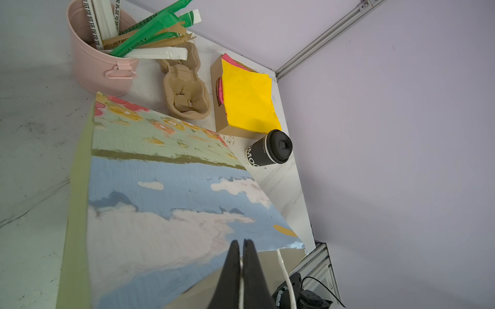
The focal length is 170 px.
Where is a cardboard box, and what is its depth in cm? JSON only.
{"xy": [224, 129], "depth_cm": 46.8}
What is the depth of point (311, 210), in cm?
74.1
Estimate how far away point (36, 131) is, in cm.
26.3
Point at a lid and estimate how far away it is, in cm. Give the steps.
Location: (279, 143)
Edges: (268, 133), (288, 157)
Size in pixels = sqrt((288 - 268)**2 + (157 - 133)**2) = 31 px
Actual size ~ 8.1 cm
Depth = focal length * actual size / size in pixels = 170 * 8.1 / 31 = 44.4 cm
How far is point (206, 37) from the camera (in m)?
0.583
